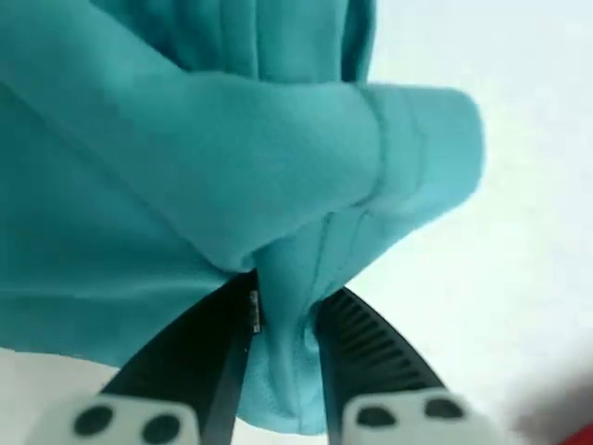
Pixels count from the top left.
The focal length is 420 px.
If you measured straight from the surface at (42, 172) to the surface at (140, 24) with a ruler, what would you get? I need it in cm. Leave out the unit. 6.5
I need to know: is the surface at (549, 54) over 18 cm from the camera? No.
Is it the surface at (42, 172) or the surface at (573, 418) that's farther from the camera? surface at (573, 418)
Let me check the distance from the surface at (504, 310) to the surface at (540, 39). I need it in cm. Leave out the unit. 10.7
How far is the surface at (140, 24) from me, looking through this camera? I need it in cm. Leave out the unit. 13.2
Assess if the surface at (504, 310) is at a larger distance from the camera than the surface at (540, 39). Yes.
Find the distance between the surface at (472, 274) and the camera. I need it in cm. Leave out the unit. 17.2
